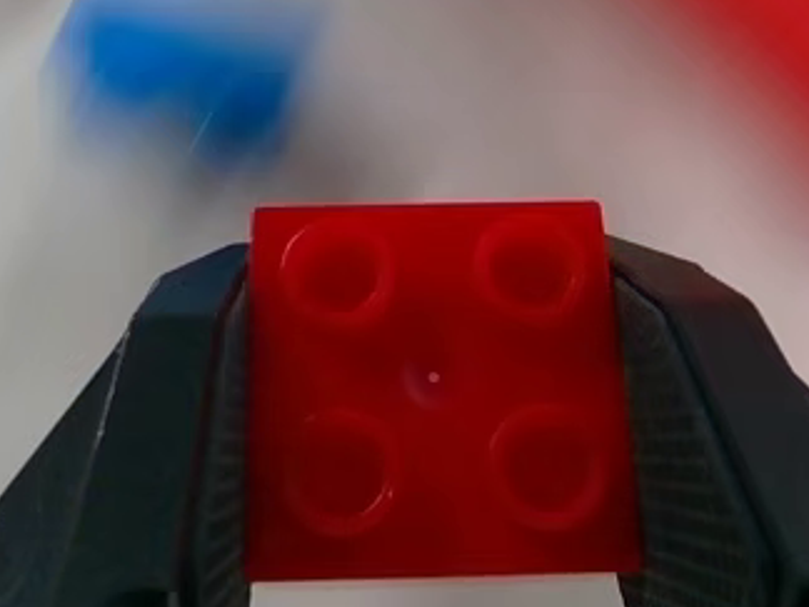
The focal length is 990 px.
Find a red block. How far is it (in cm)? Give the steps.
Location: (438, 385)
Opposite edges: (435, 205), (442, 578)
Apparent size = √((442 − 435)² + (578 − 205)²) = 373 px
Actual size ≈ 3.1 cm
Distance from the camera = focal length × actual size / apparent size = 990 × 3.1 / 373 = 8.2 cm
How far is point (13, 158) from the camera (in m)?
0.149
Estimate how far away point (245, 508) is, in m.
0.079
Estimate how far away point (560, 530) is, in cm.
7.7
